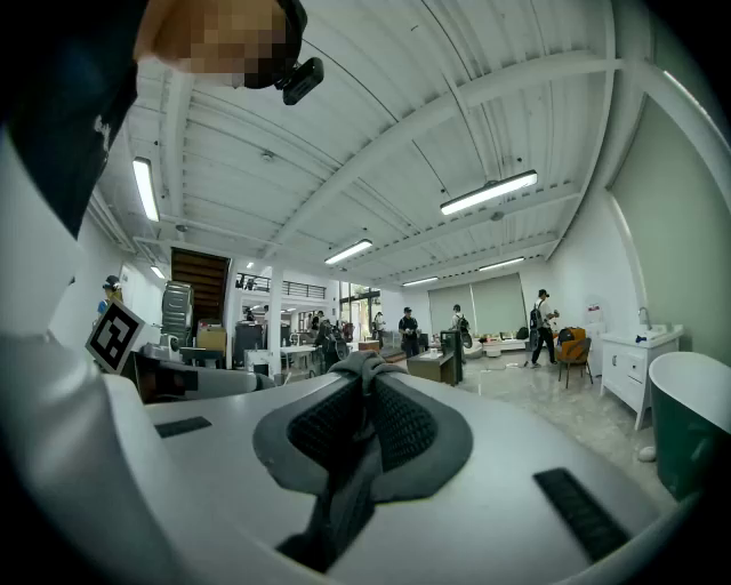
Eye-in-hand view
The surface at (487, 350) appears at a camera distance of 4.55m.
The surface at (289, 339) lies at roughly 3.97m from the camera.
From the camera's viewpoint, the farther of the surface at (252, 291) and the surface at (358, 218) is the surface at (252, 291).
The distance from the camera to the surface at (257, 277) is 4.25m.
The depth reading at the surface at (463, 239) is 3.41m.
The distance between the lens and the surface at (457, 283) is 4.86m.
